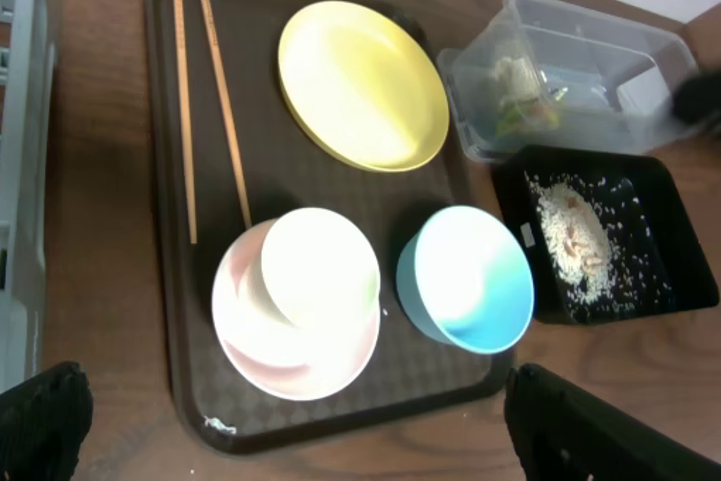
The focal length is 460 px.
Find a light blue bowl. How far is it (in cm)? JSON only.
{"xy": [465, 280], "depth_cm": 41.3}
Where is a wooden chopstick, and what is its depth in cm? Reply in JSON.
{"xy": [221, 79], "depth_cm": 38.5}
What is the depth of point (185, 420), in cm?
29.4
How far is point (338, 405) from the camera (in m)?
0.340
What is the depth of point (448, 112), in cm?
46.1
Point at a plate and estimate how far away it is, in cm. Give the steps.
Pixel: (358, 77)
Endpoints: (291, 18), (431, 158)
Size in pixels = √((431 − 291)² + (158 − 18)²) = 198 px
Real size ≈ 18.5 cm
Depth = focal length × real size / size in pixels = 460 × 18.5 / 198 = 43.0 cm
